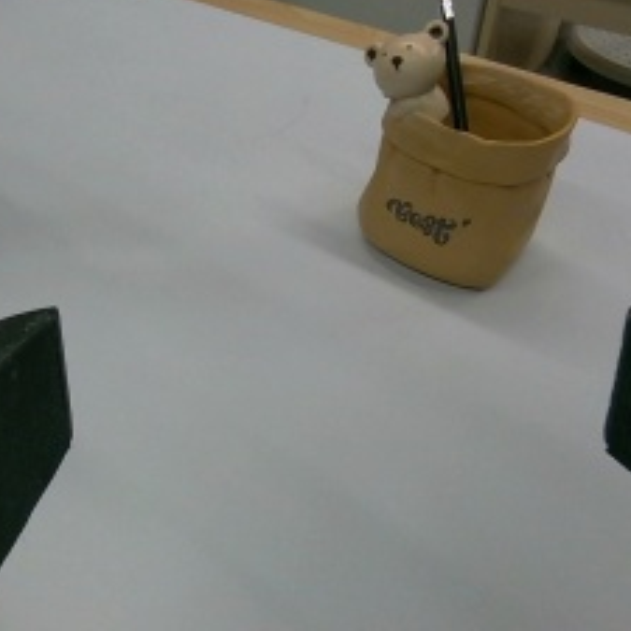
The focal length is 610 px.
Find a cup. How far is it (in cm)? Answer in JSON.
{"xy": [464, 180], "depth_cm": 24.4}
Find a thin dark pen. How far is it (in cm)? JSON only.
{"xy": [455, 88], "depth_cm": 27.3}
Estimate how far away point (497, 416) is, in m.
0.231
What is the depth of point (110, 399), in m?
0.237
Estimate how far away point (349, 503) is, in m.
0.206
